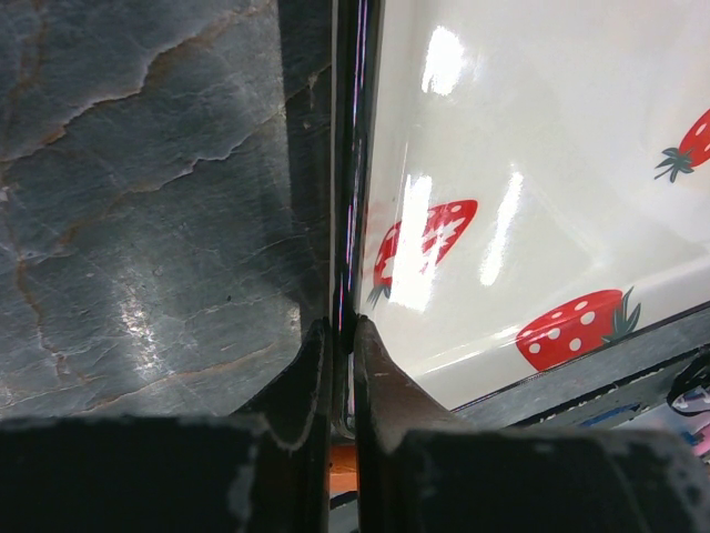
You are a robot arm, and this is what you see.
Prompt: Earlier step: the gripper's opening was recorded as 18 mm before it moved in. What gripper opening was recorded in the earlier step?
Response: The recorded gripper opening was 18 mm.

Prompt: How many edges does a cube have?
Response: Twelve edges

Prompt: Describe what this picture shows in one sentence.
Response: A dark gripper holds a thin, shiny dark object upright in front of a veined grey stone-like surface and a glossy white tray-like item decorated with red strawberries.

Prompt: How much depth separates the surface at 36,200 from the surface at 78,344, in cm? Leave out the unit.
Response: 3.1

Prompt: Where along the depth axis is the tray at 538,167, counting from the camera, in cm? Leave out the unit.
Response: 14.6

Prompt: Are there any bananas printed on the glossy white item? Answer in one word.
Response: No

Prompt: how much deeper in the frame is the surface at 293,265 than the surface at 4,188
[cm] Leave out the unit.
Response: 4.8

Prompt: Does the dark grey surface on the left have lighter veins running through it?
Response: Yes, lighter and brownish veins run across the dark grey surface.

